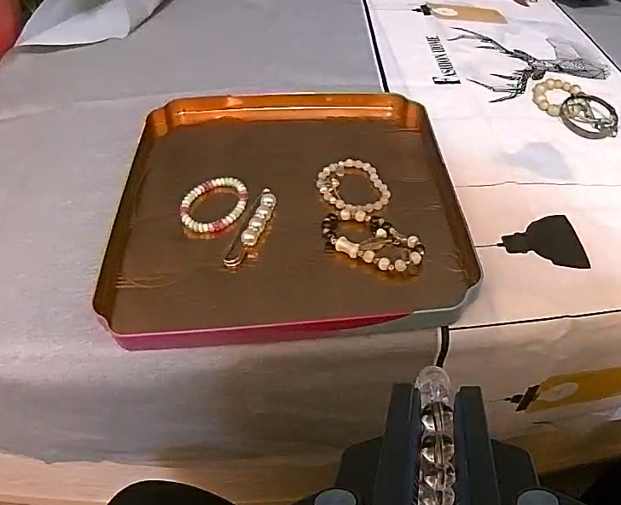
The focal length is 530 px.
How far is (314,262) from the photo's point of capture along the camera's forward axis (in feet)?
1.164

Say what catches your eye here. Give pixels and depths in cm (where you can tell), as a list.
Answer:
- dark mixed bracelet [374, 244]
- pearl clip [253, 227]: 36.8 cm
- metal bangle [589, 116]
- cream bead bracelet [354, 188]
- clear crystal bead bracelet [433, 453]
- white printed runner [612, 214]: 38.0 cm

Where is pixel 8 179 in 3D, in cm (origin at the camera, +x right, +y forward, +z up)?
(-29.0, 43.5, 6.7)

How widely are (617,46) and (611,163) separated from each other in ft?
1.072

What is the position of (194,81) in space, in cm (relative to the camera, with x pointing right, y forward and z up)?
(-12.9, 52.7, 17.7)

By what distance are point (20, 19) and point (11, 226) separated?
1.228 ft

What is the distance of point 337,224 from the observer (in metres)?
0.376

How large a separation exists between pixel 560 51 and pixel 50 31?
679 mm

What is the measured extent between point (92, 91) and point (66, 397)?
342mm

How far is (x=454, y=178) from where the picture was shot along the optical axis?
410 millimetres

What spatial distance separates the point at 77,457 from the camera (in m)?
0.409

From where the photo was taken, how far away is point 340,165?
41.9 centimetres

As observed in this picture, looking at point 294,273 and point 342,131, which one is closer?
point 294,273

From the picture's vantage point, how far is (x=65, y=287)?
13.67 inches

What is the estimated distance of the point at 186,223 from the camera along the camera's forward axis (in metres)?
0.378

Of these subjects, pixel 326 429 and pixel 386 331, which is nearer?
pixel 386 331

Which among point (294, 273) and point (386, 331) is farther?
point (294, 273)

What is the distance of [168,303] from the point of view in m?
0.336
